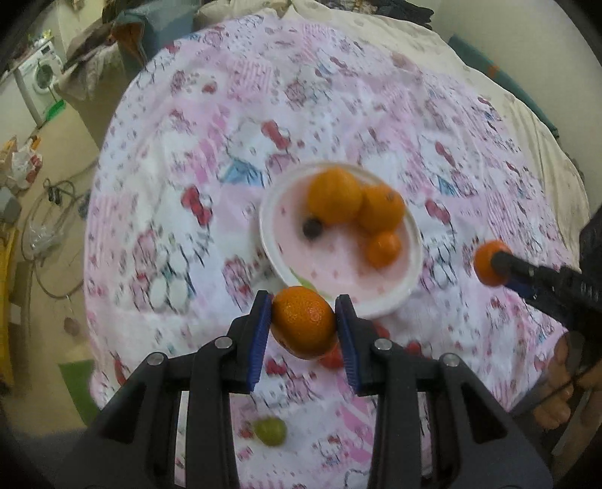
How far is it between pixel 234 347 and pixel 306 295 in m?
0.050

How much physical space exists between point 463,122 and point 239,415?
72.1 cm

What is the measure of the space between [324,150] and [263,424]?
336 mm

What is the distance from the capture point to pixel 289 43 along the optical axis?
0.402 metres

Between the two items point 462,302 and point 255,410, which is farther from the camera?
point 462,302

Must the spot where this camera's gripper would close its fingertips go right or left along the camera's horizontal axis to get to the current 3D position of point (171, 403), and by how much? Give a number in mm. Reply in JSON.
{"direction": "left", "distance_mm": 45}

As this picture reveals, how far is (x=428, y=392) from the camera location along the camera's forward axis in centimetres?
6.1

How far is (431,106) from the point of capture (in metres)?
0.390

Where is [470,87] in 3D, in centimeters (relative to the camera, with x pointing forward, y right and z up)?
(59.8, 68.5, 63.0)

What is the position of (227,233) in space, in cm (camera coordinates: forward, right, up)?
(23.3, -7.8, 0.9)

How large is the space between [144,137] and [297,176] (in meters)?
0.242

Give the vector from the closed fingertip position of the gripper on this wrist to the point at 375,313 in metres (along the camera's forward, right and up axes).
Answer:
(0.082, 0.072, -0.036)

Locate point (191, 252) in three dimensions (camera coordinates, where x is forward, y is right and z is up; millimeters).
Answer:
(202, -105, -10)

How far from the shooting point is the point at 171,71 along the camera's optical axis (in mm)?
265

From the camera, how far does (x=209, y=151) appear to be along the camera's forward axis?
0.864ft

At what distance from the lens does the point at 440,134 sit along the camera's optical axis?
38.2 cm

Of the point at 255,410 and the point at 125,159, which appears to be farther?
the point at 125,159

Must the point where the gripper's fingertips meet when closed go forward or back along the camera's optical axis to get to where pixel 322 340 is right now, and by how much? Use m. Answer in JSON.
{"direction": "back", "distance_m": 0.026}

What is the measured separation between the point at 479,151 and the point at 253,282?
507 mm

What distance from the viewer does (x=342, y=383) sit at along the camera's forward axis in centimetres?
19.9

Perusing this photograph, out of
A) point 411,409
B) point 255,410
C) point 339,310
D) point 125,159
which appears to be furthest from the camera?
point 125,159

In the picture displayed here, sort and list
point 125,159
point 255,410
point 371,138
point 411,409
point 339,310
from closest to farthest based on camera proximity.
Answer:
point 411,409, point 339,310, point 255,410, point 125,159, point 371,138

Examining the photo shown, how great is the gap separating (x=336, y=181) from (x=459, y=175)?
0.284m

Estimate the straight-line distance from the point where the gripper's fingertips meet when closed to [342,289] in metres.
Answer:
0.121

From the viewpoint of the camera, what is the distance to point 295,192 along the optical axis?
0.268 meters

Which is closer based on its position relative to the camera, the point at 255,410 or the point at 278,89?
the point at 255,410

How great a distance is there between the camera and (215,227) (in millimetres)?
233
